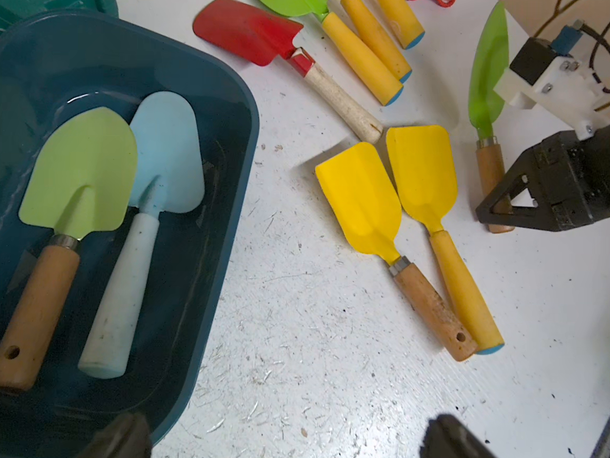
Does the bright green shovel fail to be farther from the camera than the white handle?
No.
Reading the photo as a north-up map, which of the white handle or the bright green shovel would you reach first when walking in from its southern edge?
The white handle.
If they were matching objects, which would take up fewer pixels in this wrist-camera shot, the white handle or the bright green shovel?
The bright green shovel.
After releasing the white handle, which way in the camera image should the wrist move to get to the bright green shovel, right or left?
Right.
If the centre marker had to be moved to sit on the white handle, should the marker go left or right?
Left.
If the gripper's shell got scuffed by the bright green shovel, which side, right or left in the camera's view, would the scuff least likely be on?
Left.
